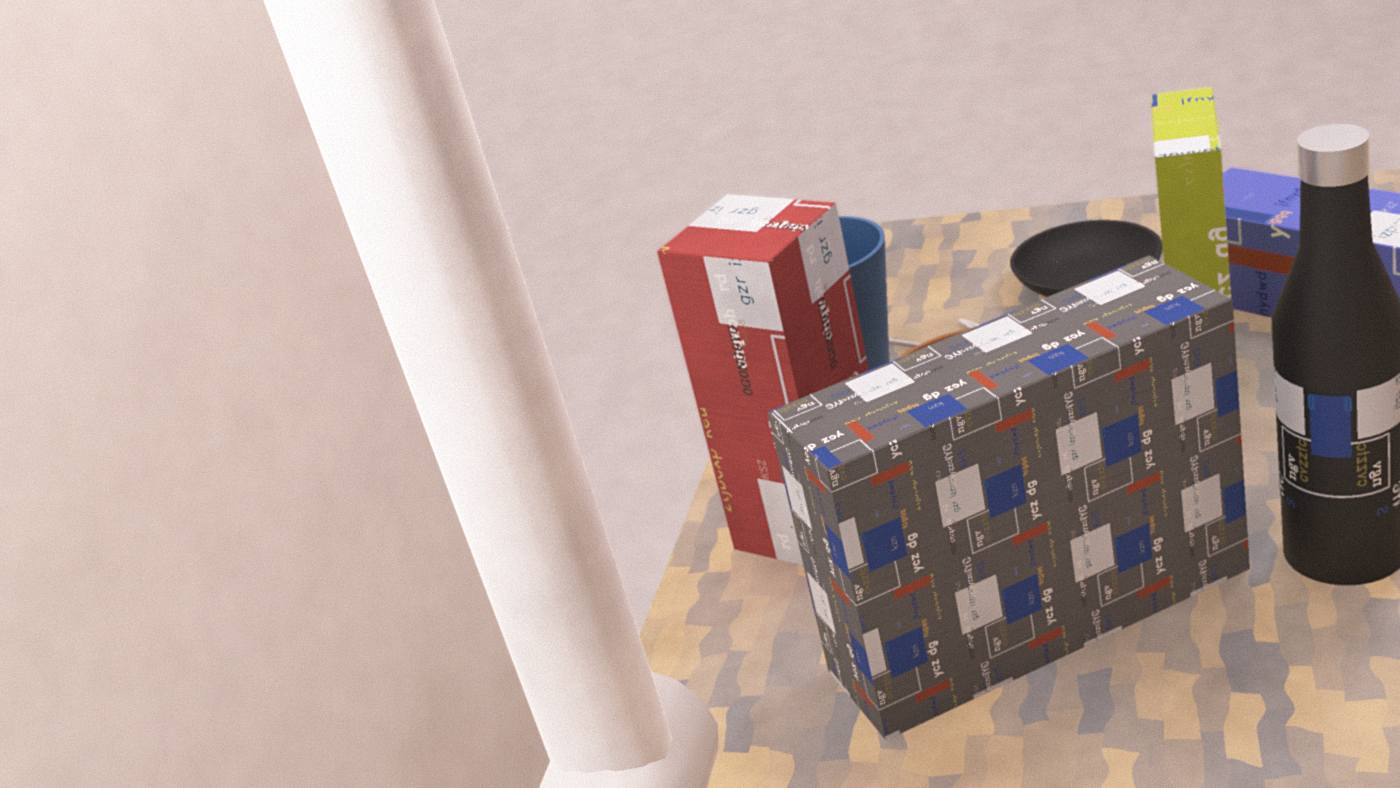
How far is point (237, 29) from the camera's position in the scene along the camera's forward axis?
1056 mm

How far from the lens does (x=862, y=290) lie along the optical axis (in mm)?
1025

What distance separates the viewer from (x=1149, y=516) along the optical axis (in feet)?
2.608

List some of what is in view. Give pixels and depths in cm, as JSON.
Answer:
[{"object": "bowl", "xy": [1080, 253], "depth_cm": 116.3}, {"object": "box", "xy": [1018, 489], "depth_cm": 75.6}]

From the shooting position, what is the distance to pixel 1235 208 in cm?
103.7

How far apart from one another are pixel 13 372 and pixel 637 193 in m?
2.980

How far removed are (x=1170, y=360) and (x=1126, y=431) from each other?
1.54 inches

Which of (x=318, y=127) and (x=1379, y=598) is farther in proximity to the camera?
(x=1379, y=598)

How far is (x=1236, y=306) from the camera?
1059 mm

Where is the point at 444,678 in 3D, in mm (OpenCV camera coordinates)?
(-201, 224, 1269)

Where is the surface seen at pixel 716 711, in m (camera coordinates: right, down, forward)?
(0.009, 0.164, 0.835)

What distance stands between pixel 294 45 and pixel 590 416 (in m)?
2.473

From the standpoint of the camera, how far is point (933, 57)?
4120 mm

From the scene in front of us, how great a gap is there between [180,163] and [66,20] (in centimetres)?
11.8

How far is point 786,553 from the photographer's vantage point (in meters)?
0.928

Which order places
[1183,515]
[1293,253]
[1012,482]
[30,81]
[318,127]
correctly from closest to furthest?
1. [318,127]
2. [1012,482]
3. [1183,515]
4. [30,81]
5. [1293,253]

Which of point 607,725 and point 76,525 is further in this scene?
point 76,525

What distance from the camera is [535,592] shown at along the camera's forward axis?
0.535 m
